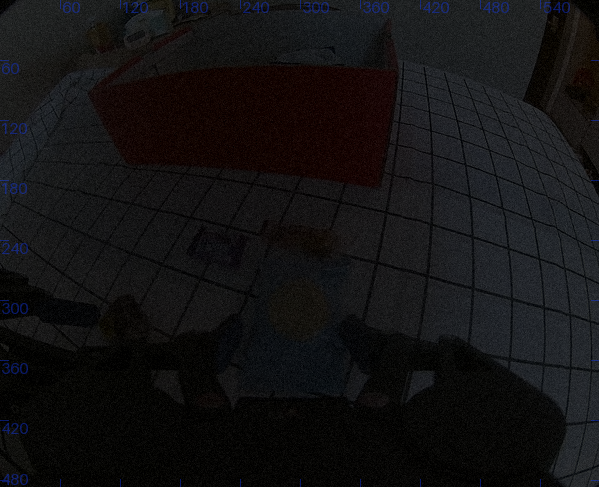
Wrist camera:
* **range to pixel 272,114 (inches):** 7
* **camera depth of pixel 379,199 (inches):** 9
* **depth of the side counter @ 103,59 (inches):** 19
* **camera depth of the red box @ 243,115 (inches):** 7
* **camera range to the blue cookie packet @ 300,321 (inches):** 6
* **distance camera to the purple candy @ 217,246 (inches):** 8
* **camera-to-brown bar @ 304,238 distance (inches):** 7
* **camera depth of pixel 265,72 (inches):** 6
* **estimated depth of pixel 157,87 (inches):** 7
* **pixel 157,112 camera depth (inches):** 8
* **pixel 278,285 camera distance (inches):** 6
